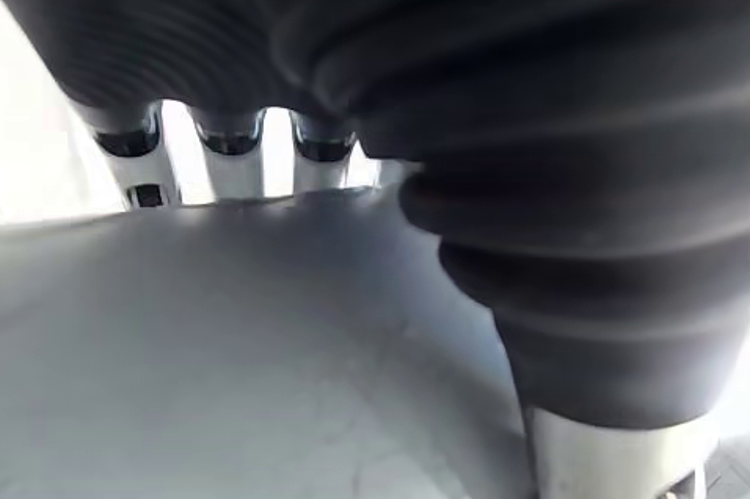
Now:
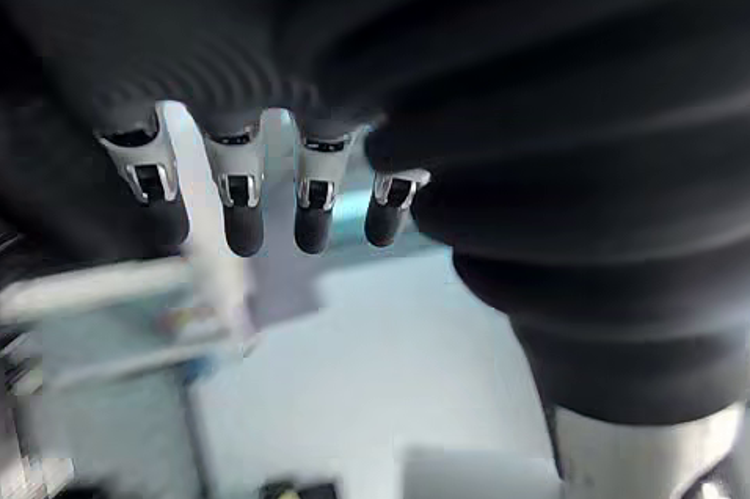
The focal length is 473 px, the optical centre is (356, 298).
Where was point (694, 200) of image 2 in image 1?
on the gripper
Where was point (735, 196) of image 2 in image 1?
on the gripper
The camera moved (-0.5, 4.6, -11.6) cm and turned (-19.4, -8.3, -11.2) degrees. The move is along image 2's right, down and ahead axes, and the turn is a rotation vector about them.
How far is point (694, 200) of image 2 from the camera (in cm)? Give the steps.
In image 1: it moves with the camera, so can't triangulate
Depth by eye ≈ 5.1 cm
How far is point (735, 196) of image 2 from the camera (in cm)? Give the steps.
In image 1: it moves with the camera, so can't triangulate
Depth by eye ≈ 5.0 cm
